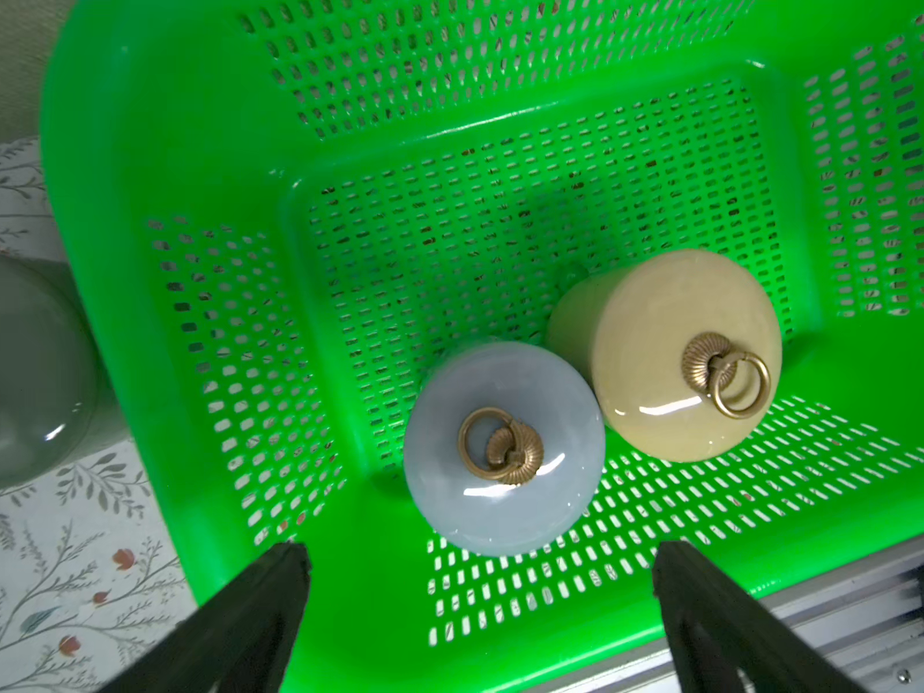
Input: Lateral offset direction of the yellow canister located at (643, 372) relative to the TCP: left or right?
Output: right
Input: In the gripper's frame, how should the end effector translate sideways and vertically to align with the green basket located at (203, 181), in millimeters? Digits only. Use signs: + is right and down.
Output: (-119, -72)
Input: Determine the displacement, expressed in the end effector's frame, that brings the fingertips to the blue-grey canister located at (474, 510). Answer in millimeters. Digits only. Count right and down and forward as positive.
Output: (-8, 26, 38)
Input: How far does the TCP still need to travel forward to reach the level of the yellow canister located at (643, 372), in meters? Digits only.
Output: 0.066
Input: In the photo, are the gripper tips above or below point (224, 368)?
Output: below
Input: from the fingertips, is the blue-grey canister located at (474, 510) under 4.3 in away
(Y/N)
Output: Y
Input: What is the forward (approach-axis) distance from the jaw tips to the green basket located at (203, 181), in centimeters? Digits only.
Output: 10.7
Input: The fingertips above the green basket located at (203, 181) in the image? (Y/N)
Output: N
